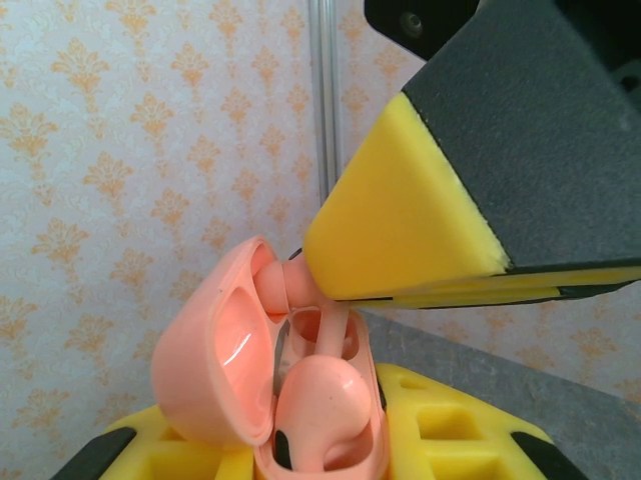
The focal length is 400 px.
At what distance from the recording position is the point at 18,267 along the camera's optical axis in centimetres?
41.7

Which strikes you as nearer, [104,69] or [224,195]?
[104,69]

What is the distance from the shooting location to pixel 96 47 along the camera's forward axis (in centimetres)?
43.7

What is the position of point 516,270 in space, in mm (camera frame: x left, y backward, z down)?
(-30, -58, 4)

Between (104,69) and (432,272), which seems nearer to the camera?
(432,272)

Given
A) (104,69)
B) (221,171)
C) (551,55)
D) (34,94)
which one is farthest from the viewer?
(221,171)

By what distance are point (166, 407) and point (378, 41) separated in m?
0.71

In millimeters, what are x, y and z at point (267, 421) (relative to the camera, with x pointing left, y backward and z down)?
(9, -71, 33)

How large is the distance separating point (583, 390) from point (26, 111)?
0.78 meters

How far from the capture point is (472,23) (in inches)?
2.57

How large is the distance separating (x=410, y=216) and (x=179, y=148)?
0.53m

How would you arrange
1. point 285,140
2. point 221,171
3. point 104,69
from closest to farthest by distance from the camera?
point 104,69, point 221,171, point 285,140

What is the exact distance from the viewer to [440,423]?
78 mm

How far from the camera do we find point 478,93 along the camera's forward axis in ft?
0.21

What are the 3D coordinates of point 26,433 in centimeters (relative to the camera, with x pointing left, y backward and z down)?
(33.5, -45.2, 22.3)

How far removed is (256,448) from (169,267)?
0.54m

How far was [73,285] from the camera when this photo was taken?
1.524ft

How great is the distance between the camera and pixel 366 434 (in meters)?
0.07

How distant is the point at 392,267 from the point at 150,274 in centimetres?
53.2

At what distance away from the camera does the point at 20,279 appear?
0.42m

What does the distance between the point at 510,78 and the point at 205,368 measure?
0.219 feet

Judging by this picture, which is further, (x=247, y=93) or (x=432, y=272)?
(x=247, y=93)

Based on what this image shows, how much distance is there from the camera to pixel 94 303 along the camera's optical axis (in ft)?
1.60
